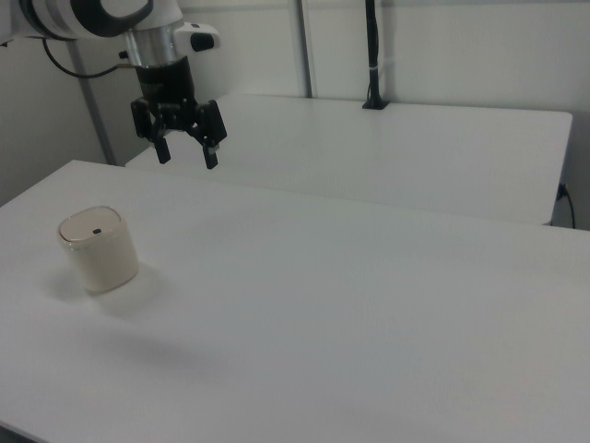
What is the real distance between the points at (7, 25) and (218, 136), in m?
0.298
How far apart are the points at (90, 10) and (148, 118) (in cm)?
24.8
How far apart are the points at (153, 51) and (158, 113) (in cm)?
10.5
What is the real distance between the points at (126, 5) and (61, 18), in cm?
7.6
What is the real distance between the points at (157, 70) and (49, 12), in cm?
15.7
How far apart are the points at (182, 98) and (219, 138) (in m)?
0.077
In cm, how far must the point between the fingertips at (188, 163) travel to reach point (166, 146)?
4.9
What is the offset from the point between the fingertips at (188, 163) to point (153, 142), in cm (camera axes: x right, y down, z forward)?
-5.3, -3.2, -0.9
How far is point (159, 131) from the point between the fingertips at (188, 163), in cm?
6.6
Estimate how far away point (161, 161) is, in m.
0.889
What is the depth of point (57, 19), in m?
0.658
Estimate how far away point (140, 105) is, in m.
0.849
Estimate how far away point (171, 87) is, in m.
0.780
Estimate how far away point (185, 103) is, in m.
0.803
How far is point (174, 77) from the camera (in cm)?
77.6
